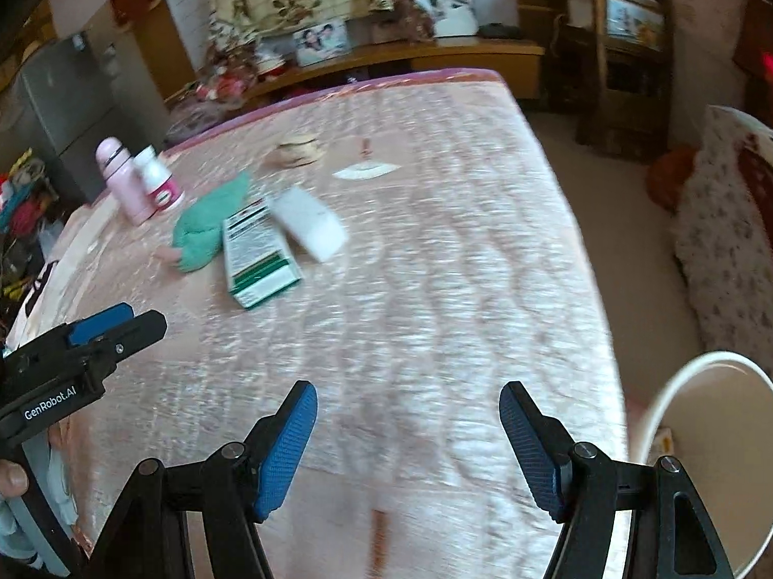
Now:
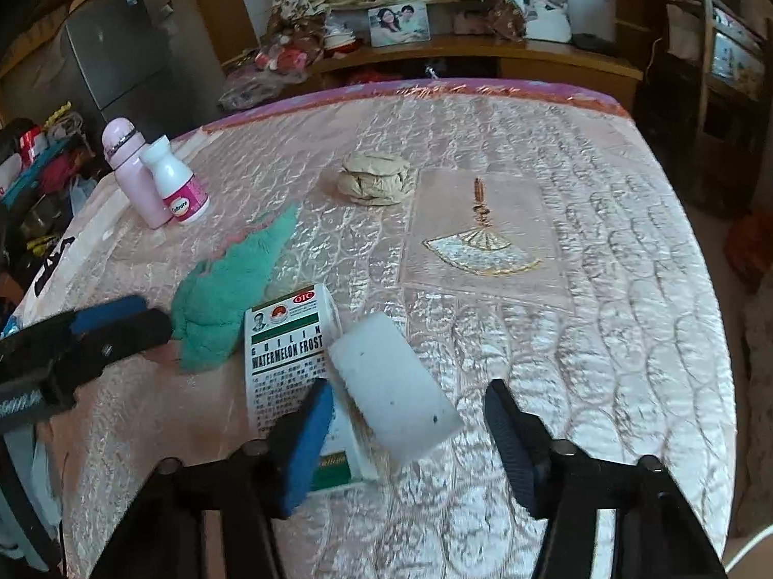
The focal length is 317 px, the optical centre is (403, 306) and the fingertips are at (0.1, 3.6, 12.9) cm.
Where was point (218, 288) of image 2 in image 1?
[205, 208]
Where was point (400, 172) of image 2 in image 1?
[315, 140]
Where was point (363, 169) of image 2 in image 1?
[290, 142]
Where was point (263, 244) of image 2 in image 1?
[232, 190]
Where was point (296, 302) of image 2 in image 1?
[253, 206]
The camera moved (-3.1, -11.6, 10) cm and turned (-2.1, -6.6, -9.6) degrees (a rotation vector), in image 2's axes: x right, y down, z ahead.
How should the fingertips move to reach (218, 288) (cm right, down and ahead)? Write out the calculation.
Same point in image 1: (205, 208)
Lens distortion: too large to triangulate
Depth ≈ 15.6 cm
Right of the camera ≈ -10.3 cm
Down from the camera ≈ -1.0 cm
Offset = (right, down, depth) - fingertips = (-10.3, -1.0, 15.6) - (0.1, 3.6, 12.9) = (-10.4, -4.6, 2.7) cm
Between the fingers? no
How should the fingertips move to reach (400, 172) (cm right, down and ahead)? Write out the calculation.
Same point in image 1: (315, 140)
Lens distortion: too large to triangulate
Depth ≈ 22.3 cm
Right of the camera ≈ -0.2 cm
Down from the camera ≈ -10.0 cm
Offset = (right, down, depth) - fingertips = (-0.2, -10.0, 22.3) - (0.1, 3.6, 12.9) = (-0.3, -13.6, 9.4) cm
Between the fingers? no
